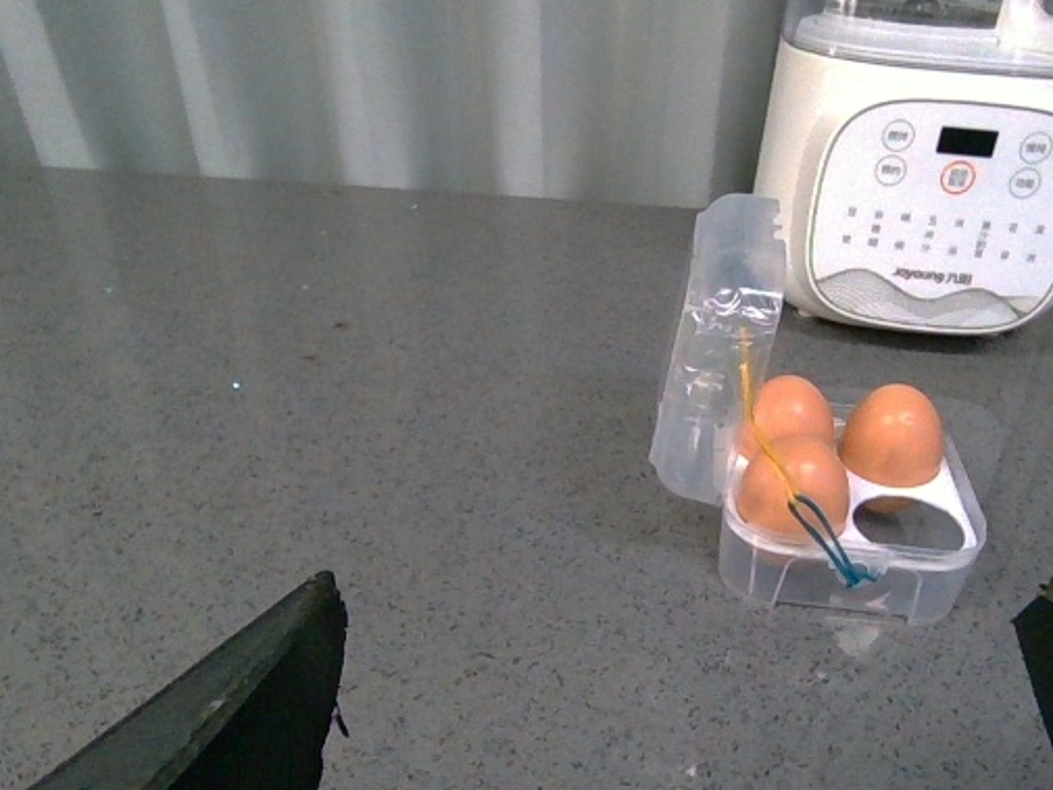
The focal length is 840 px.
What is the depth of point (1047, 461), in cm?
43.0
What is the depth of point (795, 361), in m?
0.51
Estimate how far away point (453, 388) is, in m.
0.46
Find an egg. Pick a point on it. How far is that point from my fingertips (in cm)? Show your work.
Where the fingertips would meet: pixel (681, 604), depth ≈ 10.2 cm
Egg: pixel (893, 438), depth ≈ 34.0 cm
Forward = object depth - fingertip depth = 34.0 - 10.2 = 23.8 cm
Right of the fingertips ≈ 10.8 cm
Down from the fingertips ≈ -1.8 cm
Total distance = sqrt(forward^2 + right^2 + down^2) = sqrt(23.8^2 + 10.8^2 + (-1.8)^2) = 26.2 cm
